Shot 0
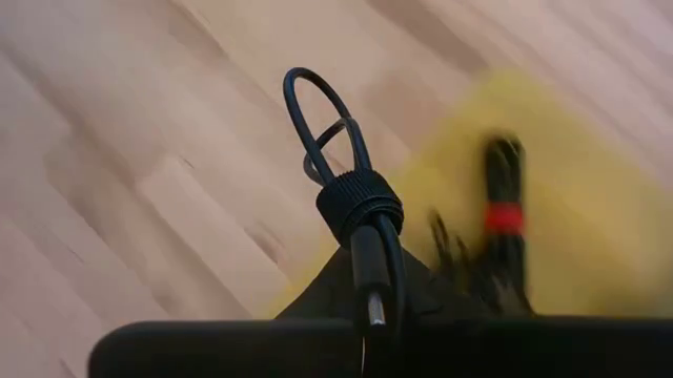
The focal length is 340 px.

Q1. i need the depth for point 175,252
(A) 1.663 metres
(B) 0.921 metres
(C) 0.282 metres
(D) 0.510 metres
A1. (C)

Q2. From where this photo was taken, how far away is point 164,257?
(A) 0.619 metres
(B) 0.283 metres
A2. (B)

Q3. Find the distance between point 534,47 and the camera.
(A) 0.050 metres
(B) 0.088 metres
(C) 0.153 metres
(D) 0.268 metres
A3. (D)

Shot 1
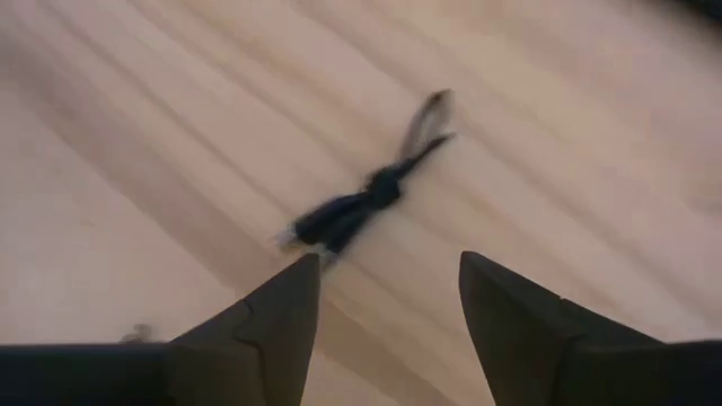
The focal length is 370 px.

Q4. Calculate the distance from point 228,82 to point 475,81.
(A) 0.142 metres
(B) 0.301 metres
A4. (A)

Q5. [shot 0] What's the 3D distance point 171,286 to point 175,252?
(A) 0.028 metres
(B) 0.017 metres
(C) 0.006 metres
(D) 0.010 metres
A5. (A)

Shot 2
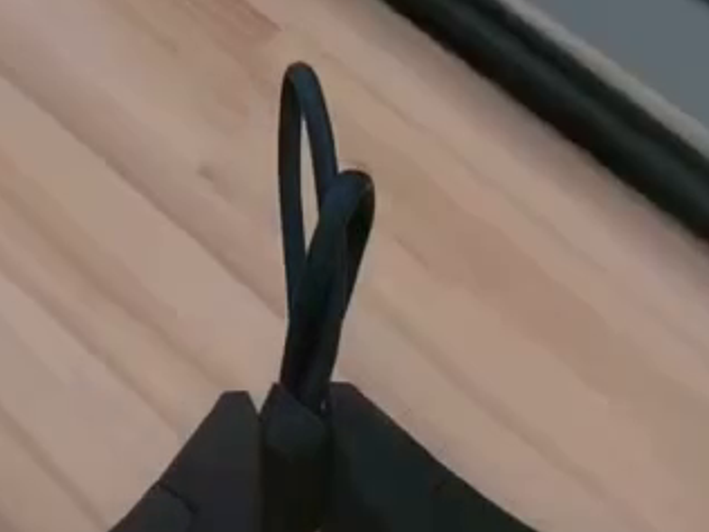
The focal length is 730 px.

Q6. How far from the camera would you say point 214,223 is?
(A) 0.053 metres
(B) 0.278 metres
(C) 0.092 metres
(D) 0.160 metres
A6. (B)

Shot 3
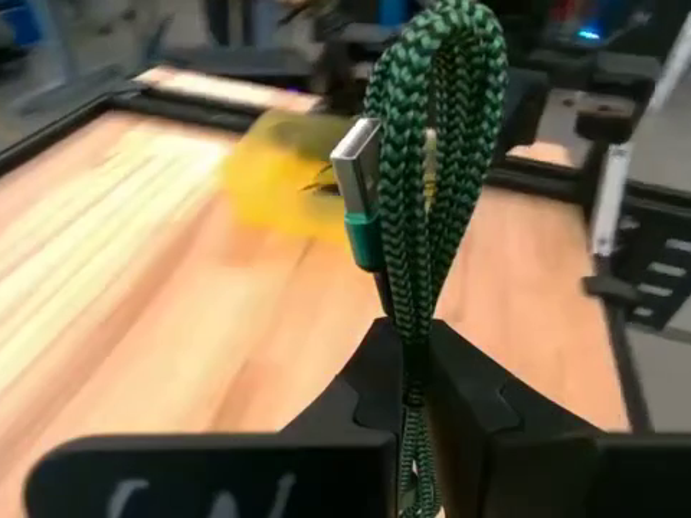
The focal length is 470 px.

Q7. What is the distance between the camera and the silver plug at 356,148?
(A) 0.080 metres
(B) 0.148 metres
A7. (A)

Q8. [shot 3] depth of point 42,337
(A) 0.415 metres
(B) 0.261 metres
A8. (A)

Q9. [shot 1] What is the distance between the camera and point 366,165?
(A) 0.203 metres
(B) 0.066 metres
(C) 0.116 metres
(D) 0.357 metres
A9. (A)

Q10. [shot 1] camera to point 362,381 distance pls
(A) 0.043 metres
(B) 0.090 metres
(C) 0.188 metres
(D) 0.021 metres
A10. (C)

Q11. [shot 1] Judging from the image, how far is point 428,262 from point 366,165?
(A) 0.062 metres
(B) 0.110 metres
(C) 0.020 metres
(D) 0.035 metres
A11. (A)

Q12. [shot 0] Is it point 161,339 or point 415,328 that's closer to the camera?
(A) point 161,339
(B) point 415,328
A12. (A)

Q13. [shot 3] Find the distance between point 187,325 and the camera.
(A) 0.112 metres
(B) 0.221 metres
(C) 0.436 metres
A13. (C)

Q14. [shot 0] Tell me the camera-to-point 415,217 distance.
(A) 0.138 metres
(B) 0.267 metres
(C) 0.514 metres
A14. (B)

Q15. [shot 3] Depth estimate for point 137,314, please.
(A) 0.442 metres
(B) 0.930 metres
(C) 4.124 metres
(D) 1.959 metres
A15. (A)

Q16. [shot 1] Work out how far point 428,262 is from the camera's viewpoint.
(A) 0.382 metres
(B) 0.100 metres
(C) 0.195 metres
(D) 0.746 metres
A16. (C)

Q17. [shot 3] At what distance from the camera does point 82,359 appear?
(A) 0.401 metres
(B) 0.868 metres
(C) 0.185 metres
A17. (A)

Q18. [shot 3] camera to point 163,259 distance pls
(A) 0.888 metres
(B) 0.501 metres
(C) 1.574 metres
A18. (B)

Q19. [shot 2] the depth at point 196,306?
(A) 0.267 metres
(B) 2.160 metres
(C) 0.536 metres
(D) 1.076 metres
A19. (A)

